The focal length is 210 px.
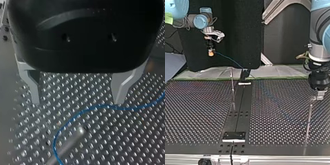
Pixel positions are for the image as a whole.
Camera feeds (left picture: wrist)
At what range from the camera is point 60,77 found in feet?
1.477

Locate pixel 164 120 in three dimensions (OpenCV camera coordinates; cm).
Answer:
(18.4, 8.5, 49.1)

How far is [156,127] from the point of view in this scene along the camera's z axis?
1.538 ft

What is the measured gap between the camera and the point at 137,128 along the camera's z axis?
1.468ft

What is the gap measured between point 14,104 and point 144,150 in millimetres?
265

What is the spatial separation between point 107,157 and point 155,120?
6.24 inches

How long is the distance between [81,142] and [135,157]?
111 mm

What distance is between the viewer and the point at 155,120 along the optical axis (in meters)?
0.480

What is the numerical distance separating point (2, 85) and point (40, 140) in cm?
12.7

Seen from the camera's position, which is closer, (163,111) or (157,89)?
(163,111)

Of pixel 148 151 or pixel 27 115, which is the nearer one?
pixel 27 115

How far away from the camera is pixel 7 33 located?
464mm

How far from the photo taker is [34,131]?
356 mm

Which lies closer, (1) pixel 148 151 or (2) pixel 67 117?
(2) pixel 67 117

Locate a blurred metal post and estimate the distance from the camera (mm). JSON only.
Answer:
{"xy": [69, 148], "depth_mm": 246}

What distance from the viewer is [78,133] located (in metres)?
0.219

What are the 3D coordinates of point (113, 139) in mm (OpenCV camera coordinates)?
(59, 111, 407)

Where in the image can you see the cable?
(105, 105)

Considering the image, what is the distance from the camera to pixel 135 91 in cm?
50.9
